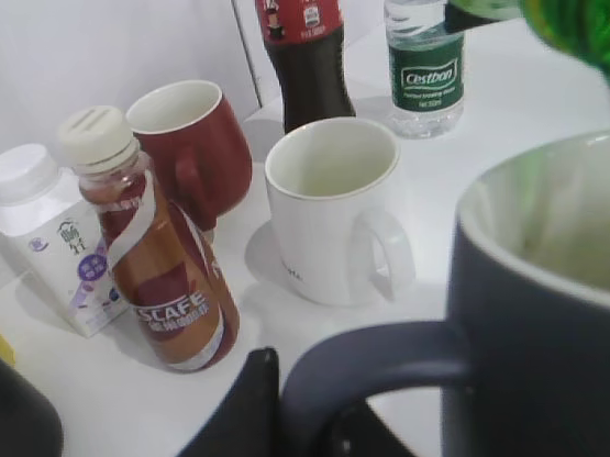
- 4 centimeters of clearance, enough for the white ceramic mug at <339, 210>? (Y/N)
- N
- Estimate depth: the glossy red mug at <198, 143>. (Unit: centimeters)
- 39.9 centimeters
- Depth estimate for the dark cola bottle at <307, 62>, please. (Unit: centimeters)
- 40.1 centimeters
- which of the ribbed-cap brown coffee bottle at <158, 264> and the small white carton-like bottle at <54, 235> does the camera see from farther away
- The small white carton-like bottle
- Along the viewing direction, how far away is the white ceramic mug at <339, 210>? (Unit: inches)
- 11.5 inches
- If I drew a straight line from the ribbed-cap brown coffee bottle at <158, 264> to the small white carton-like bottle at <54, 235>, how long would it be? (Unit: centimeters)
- 8.9 centimeters
